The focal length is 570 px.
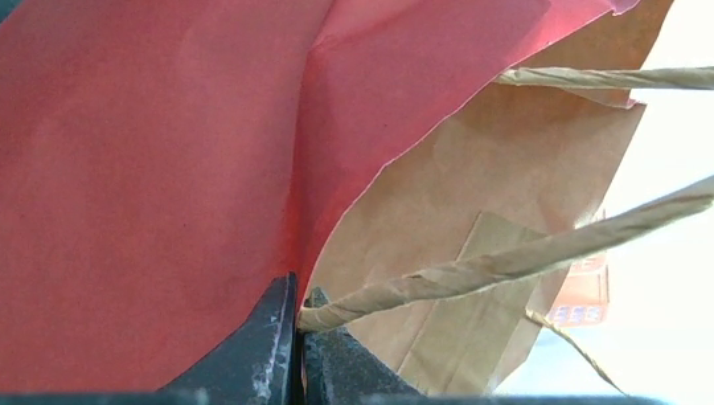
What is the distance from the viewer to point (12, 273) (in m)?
0.167

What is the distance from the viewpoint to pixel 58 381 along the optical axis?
15.4cm

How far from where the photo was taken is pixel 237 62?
17.7 cm

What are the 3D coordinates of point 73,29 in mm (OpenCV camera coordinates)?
(-103, -63, 200)

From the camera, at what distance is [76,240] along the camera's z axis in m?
0.166

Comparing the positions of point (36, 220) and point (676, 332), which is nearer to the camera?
point (36, 220)

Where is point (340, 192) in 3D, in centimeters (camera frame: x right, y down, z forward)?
(-0.4, -0.2, 13.8)

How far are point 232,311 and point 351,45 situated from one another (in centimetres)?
8.4

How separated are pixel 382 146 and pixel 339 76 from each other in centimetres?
3.3

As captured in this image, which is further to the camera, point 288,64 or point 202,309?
point 288,64

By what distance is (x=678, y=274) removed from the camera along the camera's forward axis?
2.939 ft

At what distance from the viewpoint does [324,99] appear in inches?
6.26

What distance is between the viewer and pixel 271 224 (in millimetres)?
159

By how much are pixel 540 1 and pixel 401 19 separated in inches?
1.49

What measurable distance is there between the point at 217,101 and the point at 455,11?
0.243 ft

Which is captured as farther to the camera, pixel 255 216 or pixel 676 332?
pixel 676 332

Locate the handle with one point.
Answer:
(352, 306)

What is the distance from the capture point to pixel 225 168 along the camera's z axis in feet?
0.539
